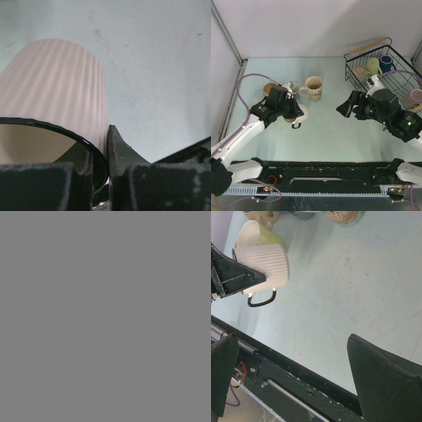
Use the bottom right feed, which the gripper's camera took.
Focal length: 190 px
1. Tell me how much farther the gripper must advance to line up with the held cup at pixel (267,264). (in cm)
20.8 centimeters more.
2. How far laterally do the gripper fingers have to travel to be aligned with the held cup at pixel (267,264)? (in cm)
Around 4.7 centimeters to the left.
